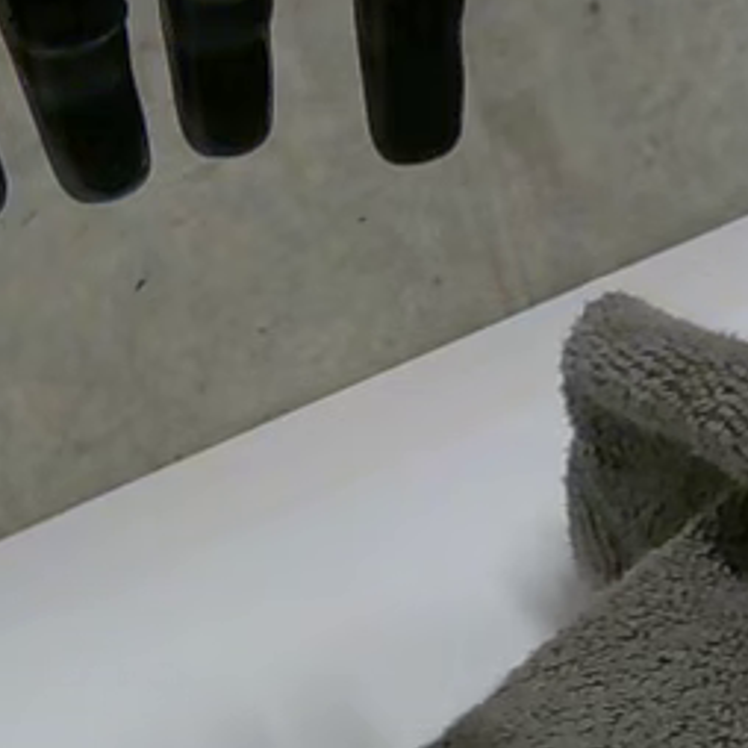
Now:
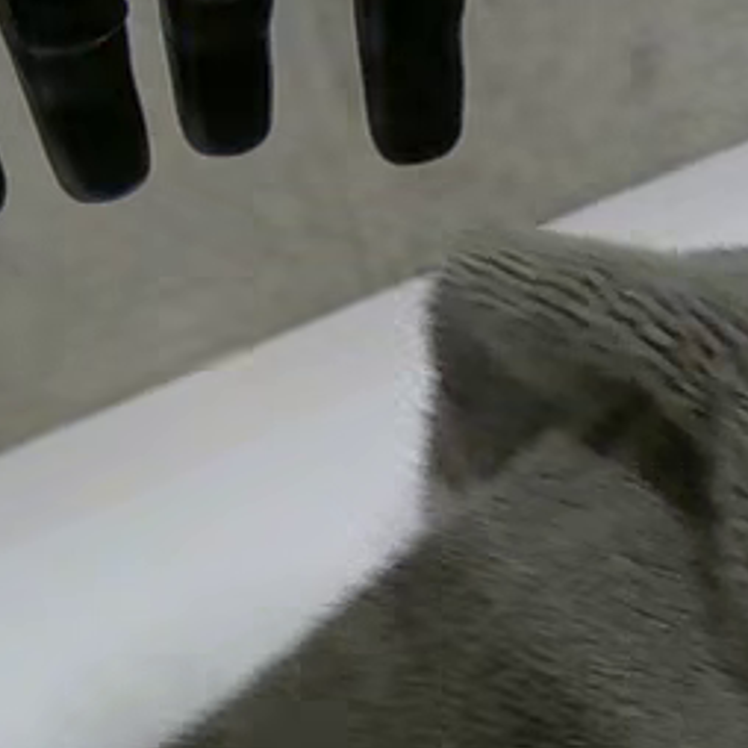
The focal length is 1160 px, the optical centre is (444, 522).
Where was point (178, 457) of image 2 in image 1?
[334, 476]
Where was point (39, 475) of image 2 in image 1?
[200, 491]
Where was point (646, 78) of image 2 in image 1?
out of view
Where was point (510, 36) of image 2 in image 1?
[648, 60]
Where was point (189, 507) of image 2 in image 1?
[351, 526]
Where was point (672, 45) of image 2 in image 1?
out of view
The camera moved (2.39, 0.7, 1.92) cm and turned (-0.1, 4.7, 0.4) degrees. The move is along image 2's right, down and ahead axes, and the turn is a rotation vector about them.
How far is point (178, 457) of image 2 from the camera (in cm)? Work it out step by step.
In image 1: (334, 476)
Lens distortion: small
With the camera's turn undone = (334, 476) rotated by (0.1, -4.7, -0.4) degrees = (237, 475)
Parallax in x = 237 - 178 = 59 px
Pixels from centre = 237 - 444 = -207 px
Depth = (focal length * move right - pixels from centre * move ahead) / parallax = (1160 * 2.39 - (-207) * 1.92) / 59 = (2772.4 - (-397.44)) / 59 = 3169.84 / 59 = 53.7 cm
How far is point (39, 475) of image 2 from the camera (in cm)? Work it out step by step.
In image 1: (200, 491)
Lens distortion: small
With the camera's turn undone = (200, 491) rotated by (0.1, -4.7, -0.4) degrees = (98, 490)
Parallax in x = 98 - 39 = 59 px
Pixels from centre = 98 - 444 = -346 px
Depth = (focal length * move right - pixels from centre * move ahead) / parallax = (1160 * 2.39 - (-346) * 1.92) / 59 = (2772.4 - (-664.32)) / 59 = 3436.72 / 59 = 58.2 cm
